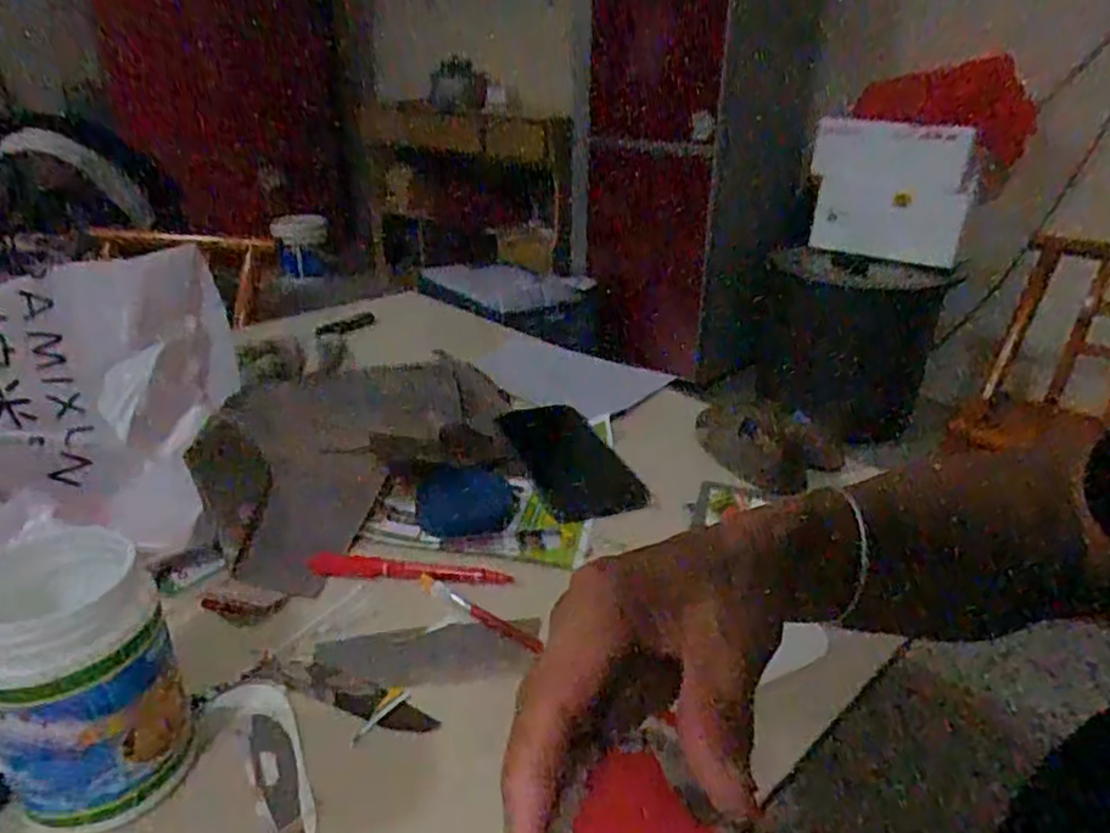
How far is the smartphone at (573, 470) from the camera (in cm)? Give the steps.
Opposite edges: (495, 419), (650, 500)
True span across the view ≈ 14.6 cm
Span in pixels = √((650 − 495)² + (500 − 419)²) = 175 px
Focal length ≈ 740 px
Depth = focal length × true span ÷ span in pixels = 740 × 14.6 ÷ 175 = 61.7 cm
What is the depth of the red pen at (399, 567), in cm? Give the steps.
Opposite edges: (308, 563), (512, 576)
True span across the view ≈ 13.3 cm
Span in pixels = √((512 − 308)² + (576 − 563)²) = 204 px
Depth = focal length × true span ÷ span in pixels = 740 × 13.3 ÷ 204 = 48.2 cm
